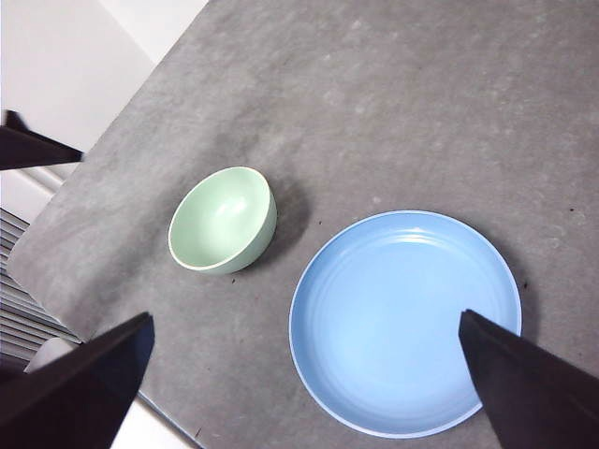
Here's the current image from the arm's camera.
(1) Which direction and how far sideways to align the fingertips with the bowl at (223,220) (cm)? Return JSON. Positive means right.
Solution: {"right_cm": -11}
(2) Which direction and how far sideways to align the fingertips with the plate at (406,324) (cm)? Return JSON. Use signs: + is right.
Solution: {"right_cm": 9}
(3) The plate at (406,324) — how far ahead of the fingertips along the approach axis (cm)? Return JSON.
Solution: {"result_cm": 21}
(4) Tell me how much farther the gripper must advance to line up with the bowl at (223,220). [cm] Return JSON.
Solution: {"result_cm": 41}
